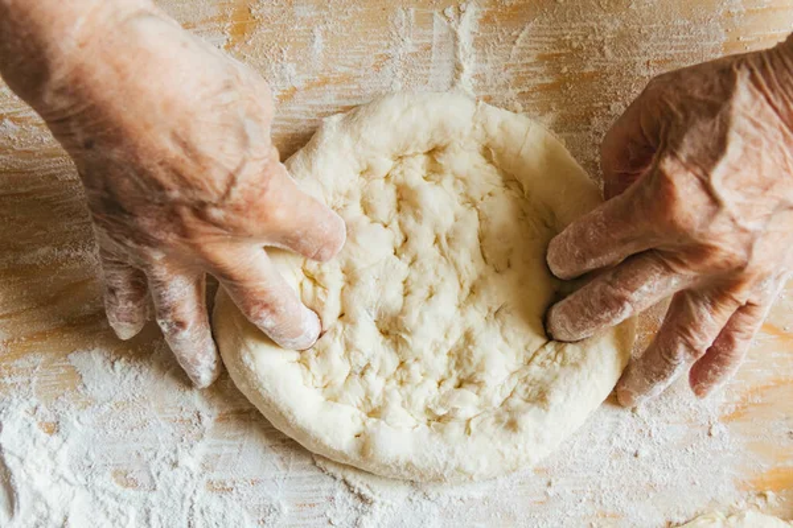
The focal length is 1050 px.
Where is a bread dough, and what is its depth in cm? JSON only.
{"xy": [432, 296], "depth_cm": 51.8}
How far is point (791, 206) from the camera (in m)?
0.442
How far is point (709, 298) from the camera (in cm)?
47.2
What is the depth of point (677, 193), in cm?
43.7
